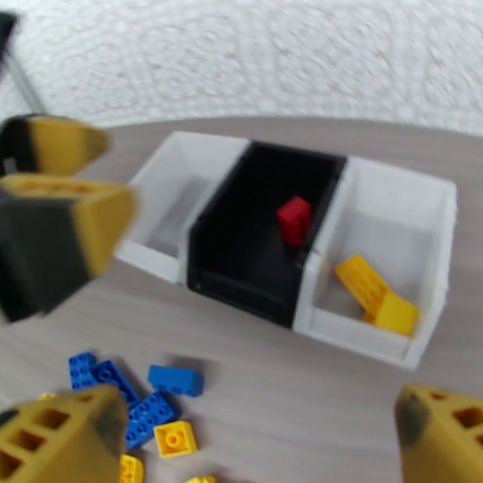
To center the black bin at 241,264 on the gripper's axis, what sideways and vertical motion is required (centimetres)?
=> Left: 2.6 centimetres, down: 10.7 centimetres.
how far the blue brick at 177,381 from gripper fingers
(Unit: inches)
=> 8.8 inches.
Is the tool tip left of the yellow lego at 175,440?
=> No.
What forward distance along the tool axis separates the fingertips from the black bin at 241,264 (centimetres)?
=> 26.8 centimetres.
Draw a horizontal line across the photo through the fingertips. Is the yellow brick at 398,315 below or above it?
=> Above.
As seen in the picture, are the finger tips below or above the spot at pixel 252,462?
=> Above.
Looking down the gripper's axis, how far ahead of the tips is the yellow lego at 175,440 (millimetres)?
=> 95 millimetres.
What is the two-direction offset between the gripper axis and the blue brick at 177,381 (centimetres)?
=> Left: 8.2 centimetres, down: 15.8 centimetres.
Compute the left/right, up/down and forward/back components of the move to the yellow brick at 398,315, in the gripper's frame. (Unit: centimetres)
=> Right: 11.7 centimetres, down: 9.5 centimetres, forward: 15.5 centimetres.
